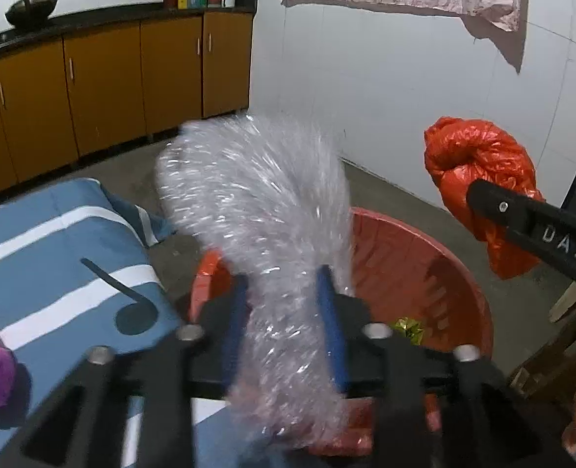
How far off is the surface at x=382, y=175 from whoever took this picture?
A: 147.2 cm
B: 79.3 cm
A
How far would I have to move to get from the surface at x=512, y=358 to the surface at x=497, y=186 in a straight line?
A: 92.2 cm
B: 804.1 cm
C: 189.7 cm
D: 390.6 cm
A
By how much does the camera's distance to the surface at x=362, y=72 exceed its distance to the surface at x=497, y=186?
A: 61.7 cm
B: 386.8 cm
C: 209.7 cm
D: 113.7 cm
D
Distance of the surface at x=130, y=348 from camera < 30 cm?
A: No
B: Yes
B
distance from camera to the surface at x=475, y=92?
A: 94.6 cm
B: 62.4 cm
A
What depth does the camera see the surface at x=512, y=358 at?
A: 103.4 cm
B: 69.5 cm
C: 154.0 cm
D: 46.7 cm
B
